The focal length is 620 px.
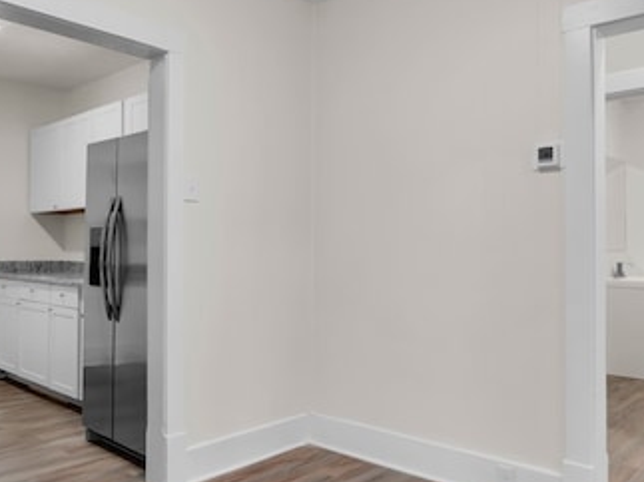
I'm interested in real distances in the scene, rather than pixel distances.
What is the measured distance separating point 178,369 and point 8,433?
176cm

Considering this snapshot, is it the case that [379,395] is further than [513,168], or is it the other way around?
[379,395]

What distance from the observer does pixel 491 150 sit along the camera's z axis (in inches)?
118

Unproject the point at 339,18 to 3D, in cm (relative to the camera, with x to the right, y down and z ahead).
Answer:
(11, -134, 374)

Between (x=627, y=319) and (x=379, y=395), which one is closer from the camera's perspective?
(x=379, y=395)

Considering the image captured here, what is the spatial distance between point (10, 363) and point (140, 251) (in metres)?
2.86

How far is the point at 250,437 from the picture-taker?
11.4ft

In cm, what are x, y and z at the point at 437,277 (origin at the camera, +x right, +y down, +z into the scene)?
(61, 19, 325)

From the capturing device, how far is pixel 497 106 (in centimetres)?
298

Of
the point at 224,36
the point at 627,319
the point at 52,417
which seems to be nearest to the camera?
the point at 224,36

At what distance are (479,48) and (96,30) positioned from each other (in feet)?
5.89

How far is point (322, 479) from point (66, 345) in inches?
97.8

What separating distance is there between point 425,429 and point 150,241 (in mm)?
1733

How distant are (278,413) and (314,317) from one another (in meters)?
0.61

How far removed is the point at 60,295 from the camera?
4839 millimetres

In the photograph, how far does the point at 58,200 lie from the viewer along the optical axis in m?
5.71

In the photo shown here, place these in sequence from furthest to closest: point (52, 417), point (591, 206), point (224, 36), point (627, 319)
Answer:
1. point (627, 319)
2. point (52, 417)
3. point (224, 36)
4. point (591, 206)

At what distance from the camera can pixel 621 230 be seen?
6.49 meters

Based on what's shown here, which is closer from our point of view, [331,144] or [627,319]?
[331,144]

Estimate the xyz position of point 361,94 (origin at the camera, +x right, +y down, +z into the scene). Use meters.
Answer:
(0.24, -0.85, 3.62)

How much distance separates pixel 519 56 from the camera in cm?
289

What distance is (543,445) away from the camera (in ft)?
9.18

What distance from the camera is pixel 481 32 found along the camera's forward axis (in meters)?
3.05
